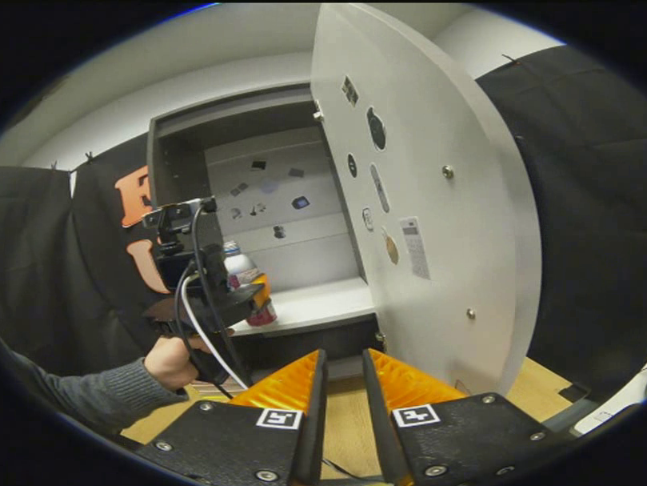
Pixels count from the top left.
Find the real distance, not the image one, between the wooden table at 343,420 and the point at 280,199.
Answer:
81.6 cm
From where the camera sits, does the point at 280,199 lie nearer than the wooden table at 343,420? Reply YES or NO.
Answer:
NO
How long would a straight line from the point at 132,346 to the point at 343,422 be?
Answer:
108.8 cm
